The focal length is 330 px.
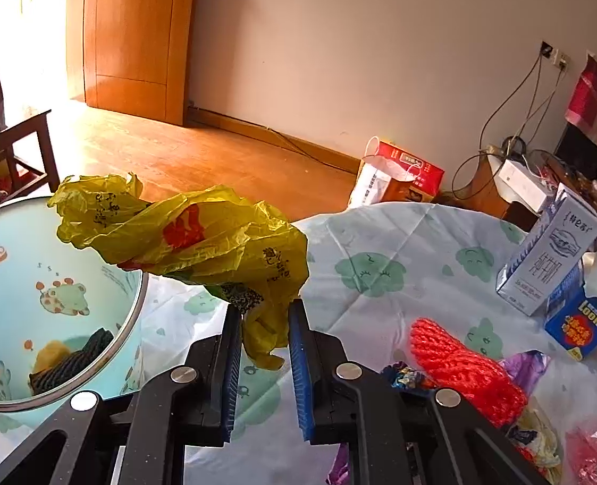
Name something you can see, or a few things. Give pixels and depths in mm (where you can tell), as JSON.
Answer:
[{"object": "crumpled yellow plastic bag", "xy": [191, 238], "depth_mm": 101}, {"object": "white cloud-print cloth", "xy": [398, 254], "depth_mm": 296}, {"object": "blue box", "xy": [584, 323]}]

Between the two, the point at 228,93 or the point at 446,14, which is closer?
the point at 446,14

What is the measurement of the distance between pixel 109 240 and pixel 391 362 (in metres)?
0.194

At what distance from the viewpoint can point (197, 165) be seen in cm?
144.9

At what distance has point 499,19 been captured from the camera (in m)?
1.020

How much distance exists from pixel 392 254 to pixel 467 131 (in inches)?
57.19

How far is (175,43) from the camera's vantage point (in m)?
1.375

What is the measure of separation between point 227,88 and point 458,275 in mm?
1657

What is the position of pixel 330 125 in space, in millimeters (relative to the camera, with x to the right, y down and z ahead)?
(173, -596, 1609)

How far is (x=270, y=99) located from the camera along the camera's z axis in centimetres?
159.5

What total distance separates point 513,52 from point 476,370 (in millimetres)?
1621

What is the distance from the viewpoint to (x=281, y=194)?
1.420 meters

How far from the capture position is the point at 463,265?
316 millimetres

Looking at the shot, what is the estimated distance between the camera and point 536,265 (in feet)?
0.877

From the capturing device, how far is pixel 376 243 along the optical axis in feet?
0.981

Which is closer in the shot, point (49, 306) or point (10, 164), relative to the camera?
point (49, 306)

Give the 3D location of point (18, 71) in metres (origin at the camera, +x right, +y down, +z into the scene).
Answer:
(-2.562, -1.605, 1.898)
